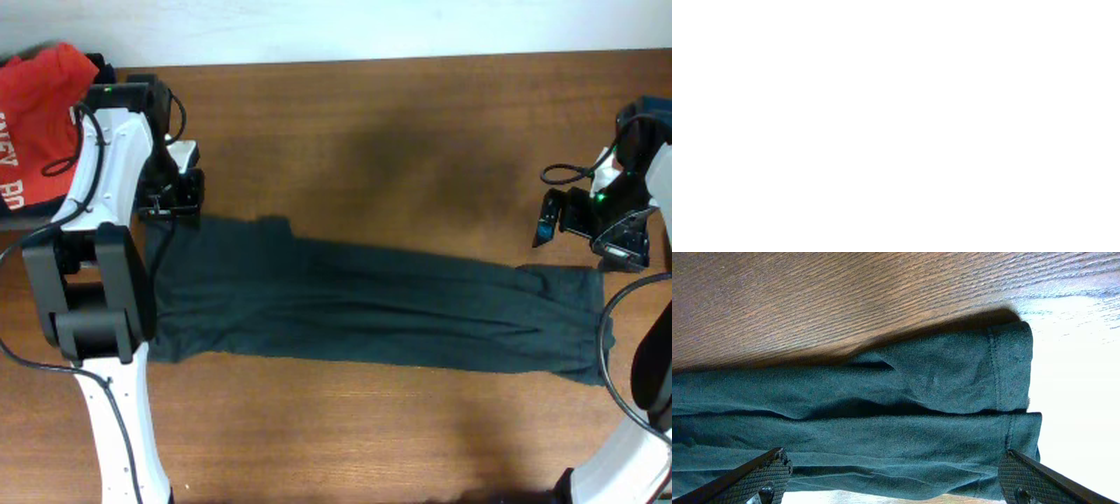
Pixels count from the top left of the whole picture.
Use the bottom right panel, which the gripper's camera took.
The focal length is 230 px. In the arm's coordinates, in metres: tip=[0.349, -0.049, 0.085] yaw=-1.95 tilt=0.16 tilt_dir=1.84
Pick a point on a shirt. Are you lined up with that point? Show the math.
Shirt: at (882, 392)
Spot straight below the gripper: (909, 365)
Error right in the image ≈ -0.021 m
Error up in the image ≈ -0.028 m
Image right, in the arm's axes = (cos(yaw), sin(yaw)) = (cos(-1.95), sin(-1.95)) = (-0.370, -0.929)
Image up, in the arm's axes = (-sin(yaw), cos(yaw)) = (0.929, -0.370)
Move = error right × image right + error up × image up = -0.021 × (-0.370, -0.929) + (-0.028) × (0.929, -0.370) = (-0.018, 0.030) m
Target = tip + move = (0.349, -0.049) + (-0.018, 0.030) = (0.331, -0.019) m
Length of the move = √((-0.018)² + 0.030²) = 0.035 m
Lined up (within 0.02 m)? 0.035 ≥ 0.02, so no
